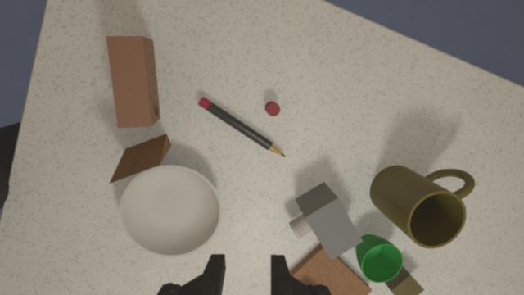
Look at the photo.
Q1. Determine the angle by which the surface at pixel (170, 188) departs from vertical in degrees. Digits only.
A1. 90

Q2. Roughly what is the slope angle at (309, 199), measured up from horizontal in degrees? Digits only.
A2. 90

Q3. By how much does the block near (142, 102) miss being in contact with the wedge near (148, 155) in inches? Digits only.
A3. 0.7

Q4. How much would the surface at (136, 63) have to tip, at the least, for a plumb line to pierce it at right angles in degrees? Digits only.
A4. 0

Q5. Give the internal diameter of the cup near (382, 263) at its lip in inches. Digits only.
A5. 2.0

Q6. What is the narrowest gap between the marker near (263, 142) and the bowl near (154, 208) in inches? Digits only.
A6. 2.5

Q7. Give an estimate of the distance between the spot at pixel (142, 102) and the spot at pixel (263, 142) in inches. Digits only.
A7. 5.5

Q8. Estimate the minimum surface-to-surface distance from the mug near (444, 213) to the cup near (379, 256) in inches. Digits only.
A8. 1.0

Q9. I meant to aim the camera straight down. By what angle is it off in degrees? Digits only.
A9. 16

